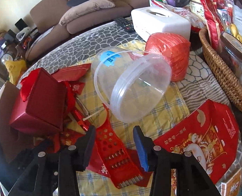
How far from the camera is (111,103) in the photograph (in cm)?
13.4

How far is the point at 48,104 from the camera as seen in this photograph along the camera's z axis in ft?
0.61

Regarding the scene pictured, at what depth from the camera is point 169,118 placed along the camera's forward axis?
18.1 centimetres

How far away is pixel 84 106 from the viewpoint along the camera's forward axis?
0.24 meters

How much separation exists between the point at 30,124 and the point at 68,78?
0.548 ft

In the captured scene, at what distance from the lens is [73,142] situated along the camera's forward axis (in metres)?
0.19

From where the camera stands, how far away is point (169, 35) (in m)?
0.16

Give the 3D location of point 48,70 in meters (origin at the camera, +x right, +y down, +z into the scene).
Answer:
(-0.312, -0.123, 0.375)

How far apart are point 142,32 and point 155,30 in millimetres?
84

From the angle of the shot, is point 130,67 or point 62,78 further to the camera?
point 62,78

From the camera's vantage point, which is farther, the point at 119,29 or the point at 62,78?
the point at 119,29

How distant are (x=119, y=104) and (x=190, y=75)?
8.03 inches

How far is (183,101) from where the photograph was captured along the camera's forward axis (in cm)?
18.9

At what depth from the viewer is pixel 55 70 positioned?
0.36 metres

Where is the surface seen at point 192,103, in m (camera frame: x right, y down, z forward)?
(0.149, 0.011, 0.185)

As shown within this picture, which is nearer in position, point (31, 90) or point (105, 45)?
point (31, 90)

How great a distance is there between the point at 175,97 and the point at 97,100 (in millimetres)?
171

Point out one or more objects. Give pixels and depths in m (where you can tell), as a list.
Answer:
- wicker basket [223, 71]
- printed red bag [201, 138]: 0.129 m
- white tissue box [159, 22]: 0.188 m
- grater [115, 151]: 0.167 m
- bench [85, 42]: 0.396 m
- clear plastic tub [133, 87]
